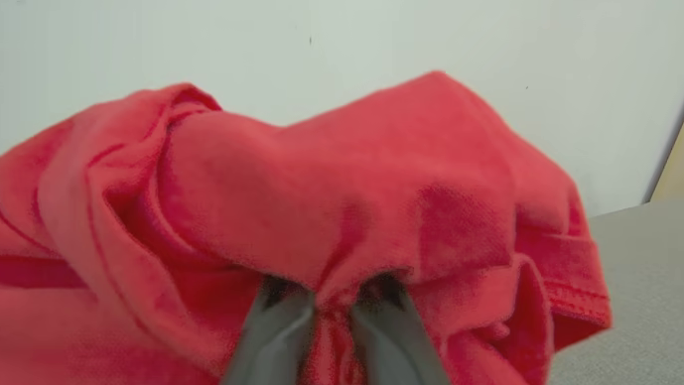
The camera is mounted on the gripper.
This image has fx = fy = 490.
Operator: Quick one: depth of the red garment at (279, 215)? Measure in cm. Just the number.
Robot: 8.8
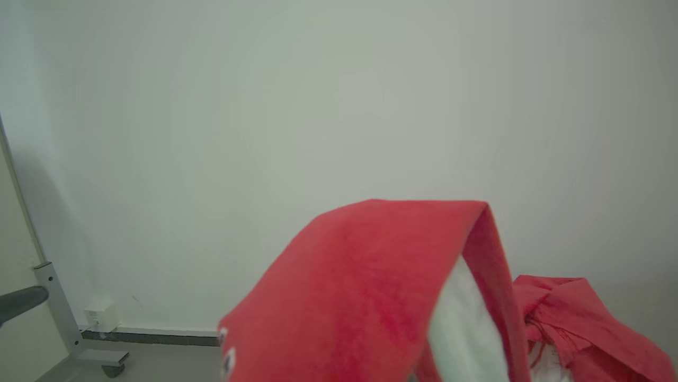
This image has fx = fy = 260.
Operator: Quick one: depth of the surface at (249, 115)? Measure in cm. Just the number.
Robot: 64.6
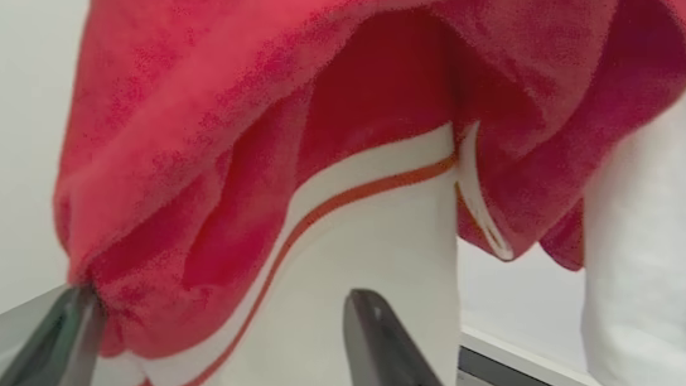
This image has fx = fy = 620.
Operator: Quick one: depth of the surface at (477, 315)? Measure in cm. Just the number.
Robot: 82.4
